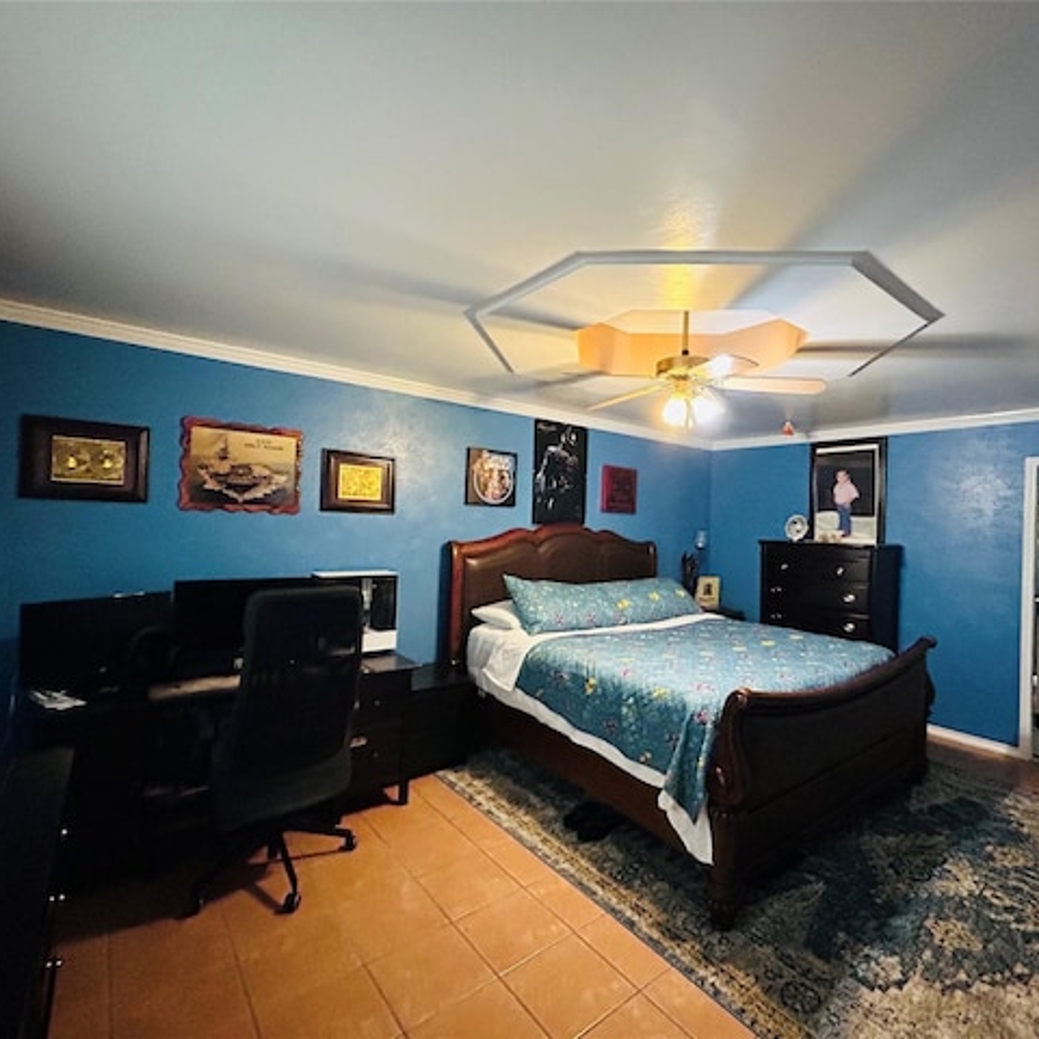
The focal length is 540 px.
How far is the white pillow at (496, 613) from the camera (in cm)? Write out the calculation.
Edge pixels: (471, 615), (517, 615)
True size ≈ 30.6 cm
Size in the image = 517 - 471 = 46 px
Distance from the camera = focal length × true size / size in the image = 540 × 30.6 / 46 = 359.2 cm
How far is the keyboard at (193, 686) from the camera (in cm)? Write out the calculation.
Edge pixels: (147, 695), (239, 682)
True size ≈ 40.9 cm
Size in the image = √((239 - 147)² + (695 - 682)²) = 93 px
Distance from the camera = focal length × true size / size in the image = 540 × 40.9 / 93 = 237.5 cm
